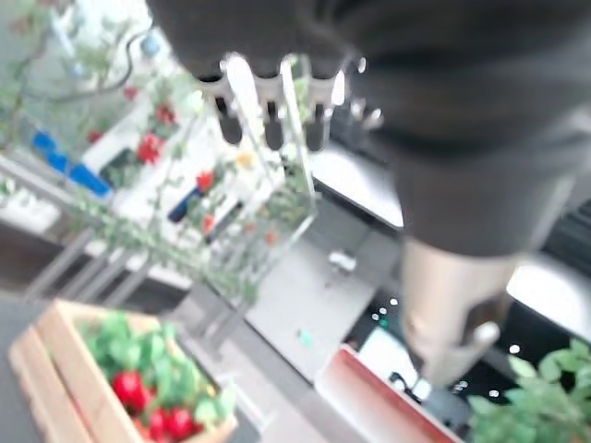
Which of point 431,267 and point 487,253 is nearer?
point 487,253

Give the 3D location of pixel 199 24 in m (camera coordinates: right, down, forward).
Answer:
(-0.026, -0.055, 0.075)

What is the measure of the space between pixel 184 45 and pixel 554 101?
9.1 cm

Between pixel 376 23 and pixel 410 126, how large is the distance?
26mm

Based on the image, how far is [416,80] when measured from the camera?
61 millimetres

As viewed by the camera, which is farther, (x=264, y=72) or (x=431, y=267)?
(x=431, y=267)

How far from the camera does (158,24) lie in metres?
0.08

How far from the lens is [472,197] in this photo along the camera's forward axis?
0.279 ft

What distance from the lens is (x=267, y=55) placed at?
0.08 metres

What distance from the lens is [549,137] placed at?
0.220 ft

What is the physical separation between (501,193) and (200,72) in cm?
10.2

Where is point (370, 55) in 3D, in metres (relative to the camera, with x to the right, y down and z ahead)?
(0.015, -0.039, 0.062)

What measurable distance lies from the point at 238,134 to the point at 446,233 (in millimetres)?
112

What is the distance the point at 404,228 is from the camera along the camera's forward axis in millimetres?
136

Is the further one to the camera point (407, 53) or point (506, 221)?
point (506, 221)

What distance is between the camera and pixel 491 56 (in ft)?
0.17

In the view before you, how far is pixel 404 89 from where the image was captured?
0.208 feet

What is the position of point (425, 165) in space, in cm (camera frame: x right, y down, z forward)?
(3.3, -2.0, 7.8)

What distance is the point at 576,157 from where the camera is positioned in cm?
7.0

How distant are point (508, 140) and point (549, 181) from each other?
20 mm

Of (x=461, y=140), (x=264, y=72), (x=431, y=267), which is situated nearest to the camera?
(x=461, y=140)

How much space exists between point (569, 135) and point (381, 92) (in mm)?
45

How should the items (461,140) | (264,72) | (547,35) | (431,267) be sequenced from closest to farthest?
(547,35), (461,140), (264,72), (431,267)
